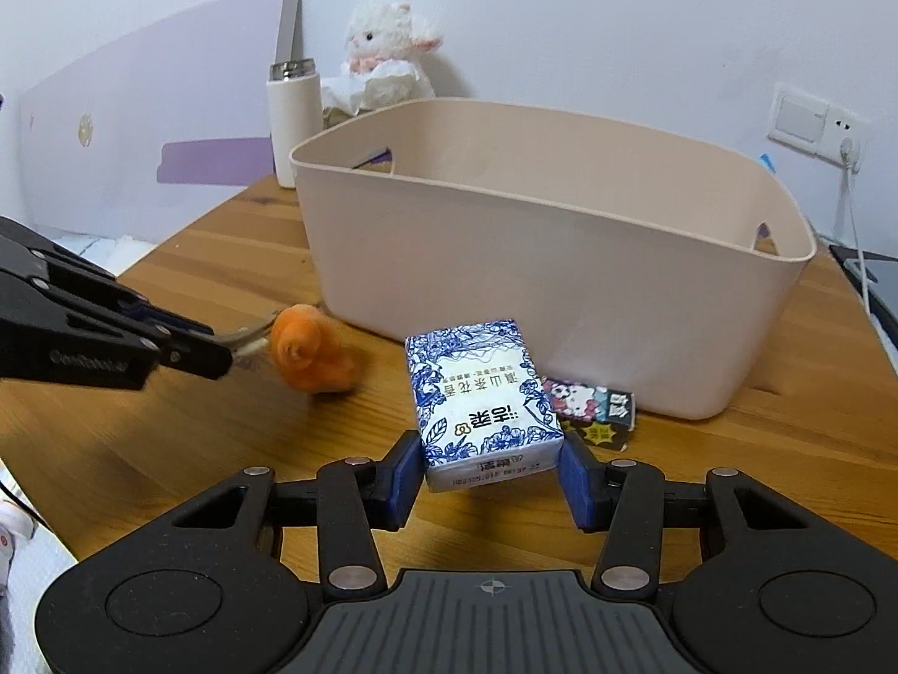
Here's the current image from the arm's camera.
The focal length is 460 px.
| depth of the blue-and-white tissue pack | 141 mm |
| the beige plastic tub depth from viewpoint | 181 mm |
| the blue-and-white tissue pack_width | 42 mm |
